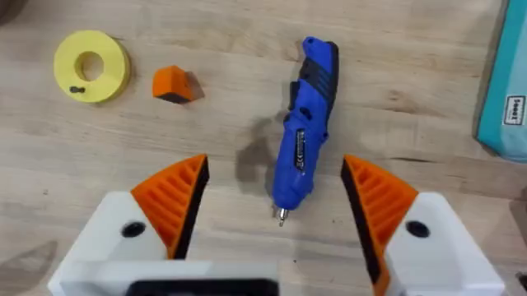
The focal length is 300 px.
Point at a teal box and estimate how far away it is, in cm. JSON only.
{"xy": [503, 82], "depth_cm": 35.7}
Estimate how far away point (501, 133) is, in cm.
35.2
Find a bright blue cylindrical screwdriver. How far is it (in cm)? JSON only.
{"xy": [305, 127], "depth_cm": 34.6}
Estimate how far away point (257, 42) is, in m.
0.384
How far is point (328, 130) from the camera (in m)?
0.388
